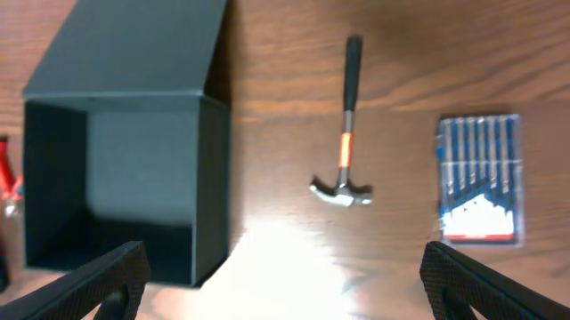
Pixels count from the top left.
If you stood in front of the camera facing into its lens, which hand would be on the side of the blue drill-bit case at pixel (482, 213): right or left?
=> Left.
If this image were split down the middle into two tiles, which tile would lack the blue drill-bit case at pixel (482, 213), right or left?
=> Left.
